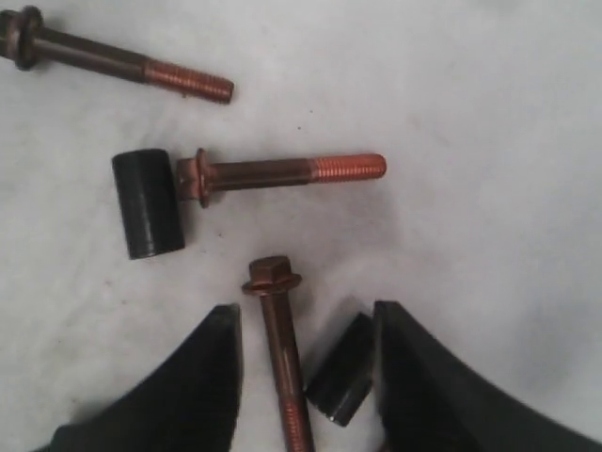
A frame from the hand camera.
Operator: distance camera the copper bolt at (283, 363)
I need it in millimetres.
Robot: About 157 mm.
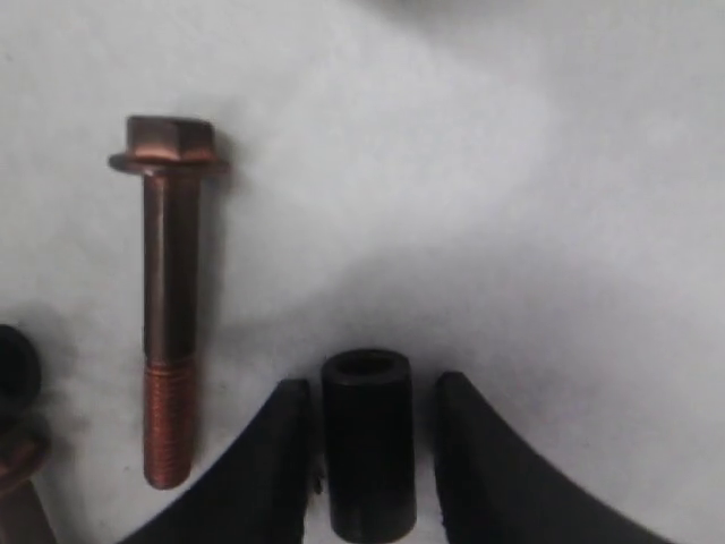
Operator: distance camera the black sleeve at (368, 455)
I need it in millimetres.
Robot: About 101 mm.
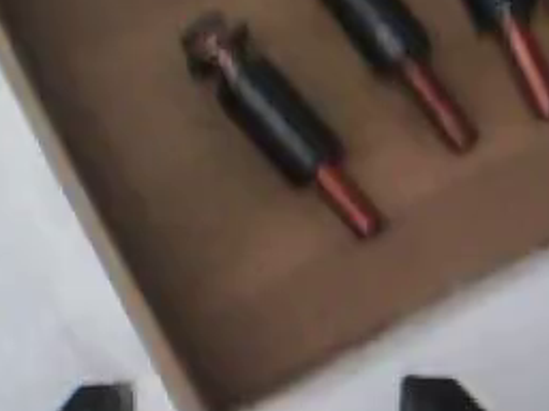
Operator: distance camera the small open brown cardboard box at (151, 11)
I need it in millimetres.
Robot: About 314 mm.
